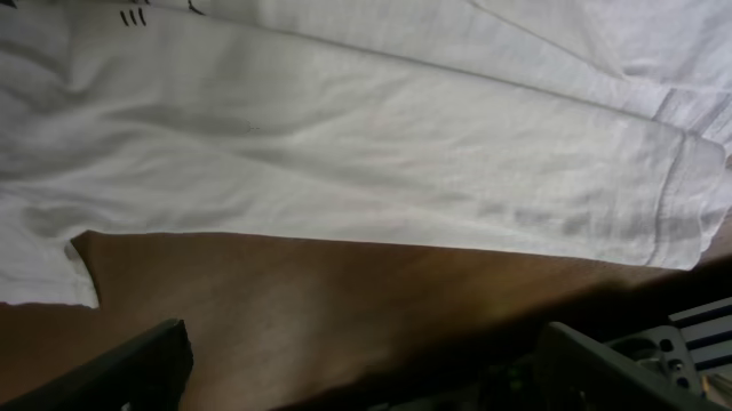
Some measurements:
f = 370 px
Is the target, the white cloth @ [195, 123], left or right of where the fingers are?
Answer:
Left.
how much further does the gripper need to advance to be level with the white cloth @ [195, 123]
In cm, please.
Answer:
Approximately 15.9 centimeters.
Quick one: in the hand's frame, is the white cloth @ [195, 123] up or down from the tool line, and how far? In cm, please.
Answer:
Up by 2.1 centimeters.
